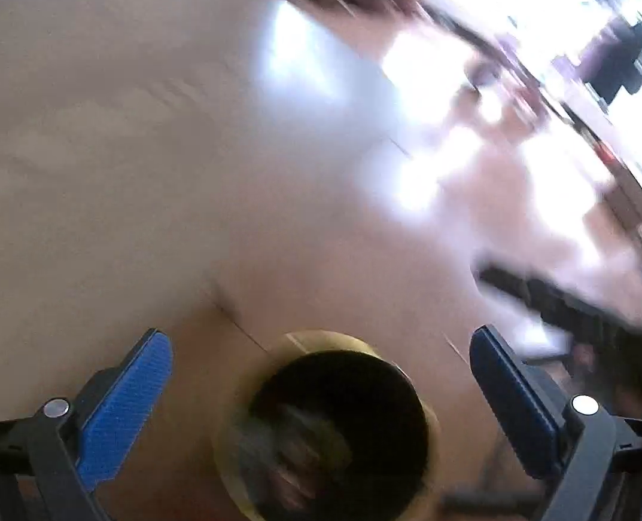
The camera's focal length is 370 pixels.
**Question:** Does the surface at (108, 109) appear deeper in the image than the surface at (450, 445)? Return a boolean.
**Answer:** false

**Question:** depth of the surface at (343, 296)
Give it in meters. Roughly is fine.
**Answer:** 0.76 meters

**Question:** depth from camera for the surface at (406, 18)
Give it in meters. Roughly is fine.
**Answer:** 2.28 meters

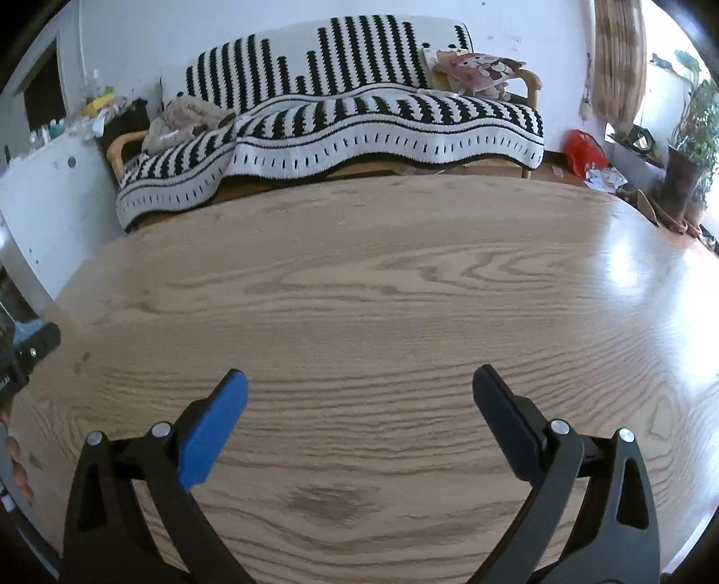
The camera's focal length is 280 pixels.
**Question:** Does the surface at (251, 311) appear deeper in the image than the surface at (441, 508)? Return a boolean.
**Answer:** true

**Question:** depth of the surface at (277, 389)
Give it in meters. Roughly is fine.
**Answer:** 0.17 meters

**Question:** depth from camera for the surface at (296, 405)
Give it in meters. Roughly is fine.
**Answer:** 0.16 meters

